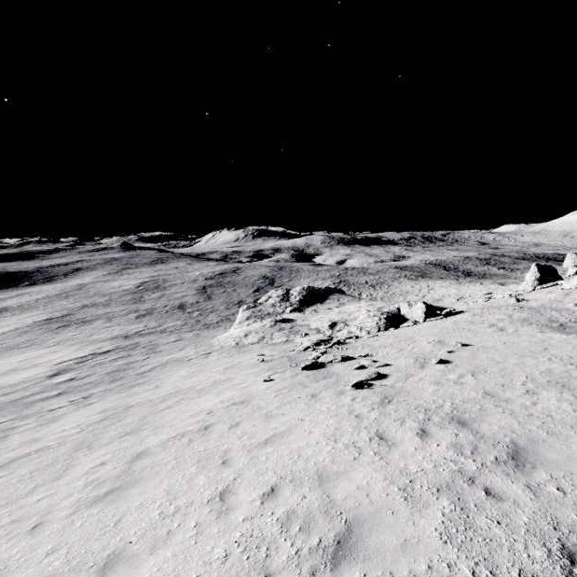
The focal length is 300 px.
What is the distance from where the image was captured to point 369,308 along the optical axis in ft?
119

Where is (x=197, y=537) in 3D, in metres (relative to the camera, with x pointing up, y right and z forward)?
(-4.52, -1.65, 5.33)

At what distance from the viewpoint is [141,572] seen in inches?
188

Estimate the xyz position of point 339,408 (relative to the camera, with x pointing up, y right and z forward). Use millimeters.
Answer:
(-4109, 1735, 10055)

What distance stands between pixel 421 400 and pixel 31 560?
10104mm

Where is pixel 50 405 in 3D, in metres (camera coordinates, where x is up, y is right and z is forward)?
(-6.53, -13.11, 16.34)

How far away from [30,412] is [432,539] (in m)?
19.6

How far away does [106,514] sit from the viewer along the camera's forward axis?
21.3 feet

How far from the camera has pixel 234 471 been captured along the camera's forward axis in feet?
24.0

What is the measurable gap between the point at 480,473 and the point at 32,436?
15886mm

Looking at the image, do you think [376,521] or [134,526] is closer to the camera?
[376,521]

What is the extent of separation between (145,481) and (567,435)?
1009 cm

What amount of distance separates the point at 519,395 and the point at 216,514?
8.99 meters

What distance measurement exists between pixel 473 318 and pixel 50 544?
25060 mm

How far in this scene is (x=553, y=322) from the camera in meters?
17.2

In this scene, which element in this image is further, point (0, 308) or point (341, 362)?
point (0, 308)

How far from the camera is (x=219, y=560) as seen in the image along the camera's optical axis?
15.5ft

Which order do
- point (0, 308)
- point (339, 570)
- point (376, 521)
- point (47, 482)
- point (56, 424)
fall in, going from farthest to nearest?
point (0, 308)
point (56, 424)
point (47, 482)
point (376, 521)
point (339, 570)

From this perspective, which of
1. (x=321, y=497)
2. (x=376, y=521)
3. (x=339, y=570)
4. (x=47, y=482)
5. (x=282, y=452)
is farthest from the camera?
(x=47, y=482)

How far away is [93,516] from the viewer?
21.2 feet

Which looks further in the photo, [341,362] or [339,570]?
[341,362]

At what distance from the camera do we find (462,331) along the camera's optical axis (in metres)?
18.7

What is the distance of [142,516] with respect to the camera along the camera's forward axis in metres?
6.19
